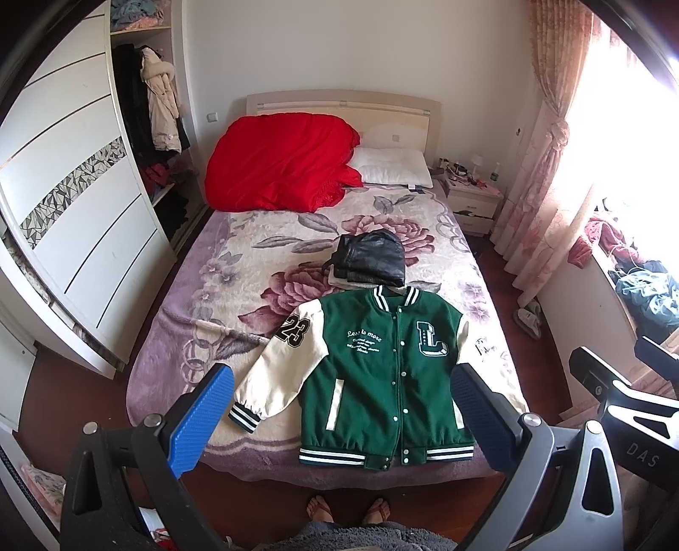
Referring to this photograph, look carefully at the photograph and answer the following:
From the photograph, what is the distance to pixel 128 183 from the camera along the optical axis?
852 mm

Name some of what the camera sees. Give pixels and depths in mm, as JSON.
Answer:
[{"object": "white pillow", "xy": [391, 168], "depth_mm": 1329}, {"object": "black leather garment", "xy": [369, 261], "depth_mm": 792}, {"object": "bed", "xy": [212, 339], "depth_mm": 683}, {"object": "green varsity jacket", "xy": [382, 373], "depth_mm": 617}, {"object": "nightstand", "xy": [473, 201], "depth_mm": 1457}, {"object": "red duvet", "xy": [280, 165], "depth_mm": 1101}]

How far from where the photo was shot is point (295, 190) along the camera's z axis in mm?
1092

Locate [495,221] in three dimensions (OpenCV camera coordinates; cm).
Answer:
(108.6, -41.2, 158.0)

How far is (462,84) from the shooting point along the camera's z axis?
1.099 metres

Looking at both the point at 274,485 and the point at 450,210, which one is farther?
the point at 450,210

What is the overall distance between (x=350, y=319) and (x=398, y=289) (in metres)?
0.184

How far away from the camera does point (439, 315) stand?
29.27 inches

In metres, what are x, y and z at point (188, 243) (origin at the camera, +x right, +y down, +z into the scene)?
(-0.993, -0.235, 1.507)

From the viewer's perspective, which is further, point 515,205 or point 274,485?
point 515,205

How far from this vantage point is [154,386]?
0.563 m

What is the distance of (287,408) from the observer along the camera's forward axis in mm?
551

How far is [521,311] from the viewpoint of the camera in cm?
119.1

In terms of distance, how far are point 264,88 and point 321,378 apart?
153.7 centimetres

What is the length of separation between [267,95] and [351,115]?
1.660ft

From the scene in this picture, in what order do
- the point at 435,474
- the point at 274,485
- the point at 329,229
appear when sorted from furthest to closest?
the point at 329,229 > the point at 274,485 > the point at 435,474

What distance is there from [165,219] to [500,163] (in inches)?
90.08

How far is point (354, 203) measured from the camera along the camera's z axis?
1.189 m
